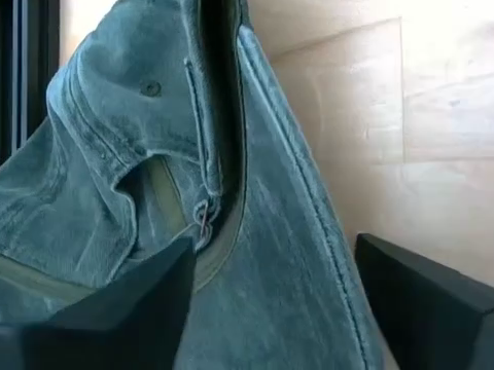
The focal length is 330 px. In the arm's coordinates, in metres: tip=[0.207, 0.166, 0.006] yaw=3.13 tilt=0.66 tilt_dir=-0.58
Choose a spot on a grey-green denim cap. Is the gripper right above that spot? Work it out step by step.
Grey-green denim cap: pixel (248, 206)
Where the gripper would land: (271, 246)
Offset right in the picture: about -0.006 m
Offset up in the picture: about 0.013 m
Picture right, in the arm's axes = (cos(yaw), sin(yaw)) = (cos(3.13), sin(3.13)) = (-1.000, 0.012)
Picture up, in the arm's axes = (-sin(yaw), cos(yaw)) = (-0.012, -1.000)
Move = offset right * picture right + offset up * picture up = -0.006 * (-1.000, 0.012) + 0.013 * (-0.012, -1.000) = (0.006, -0.013) m
Target = tip + move = (0.207, 0.166) + (0.006, -0.013) = (0.213, 0.153) m
Distance to move = sqrt(0.006^2 + (-0.013)^2) = 0.014 m
Lined up (within 0.02 m)? 0.014 < 0.02, so yes
